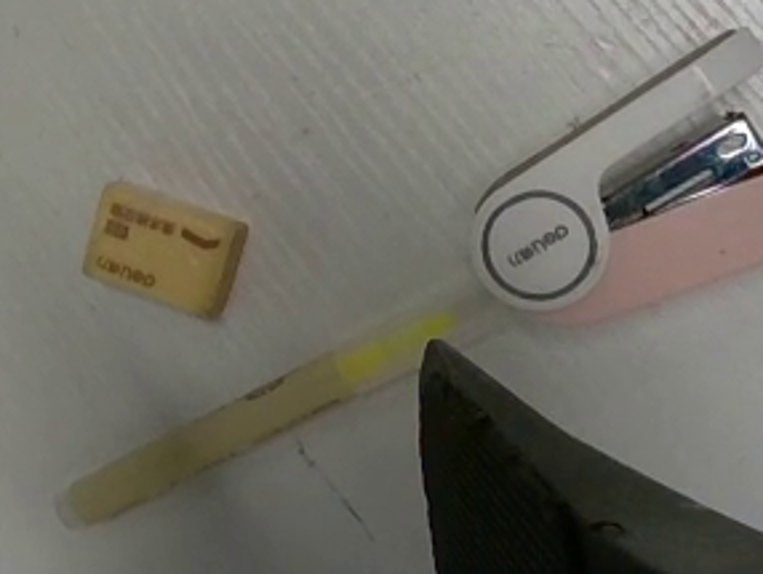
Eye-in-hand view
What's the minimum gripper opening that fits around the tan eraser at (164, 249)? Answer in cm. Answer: 2.3
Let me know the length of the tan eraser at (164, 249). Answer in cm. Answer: 3.4
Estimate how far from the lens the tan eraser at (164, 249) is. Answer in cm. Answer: 23.5
